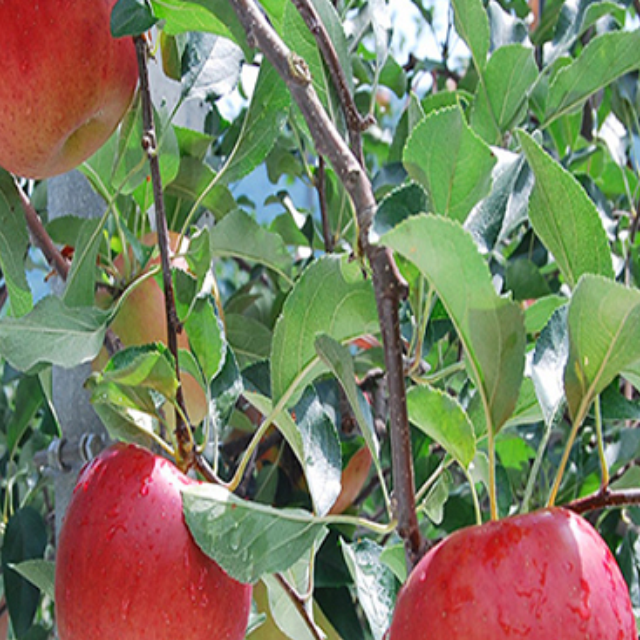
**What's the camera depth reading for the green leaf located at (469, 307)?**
46.4 cm

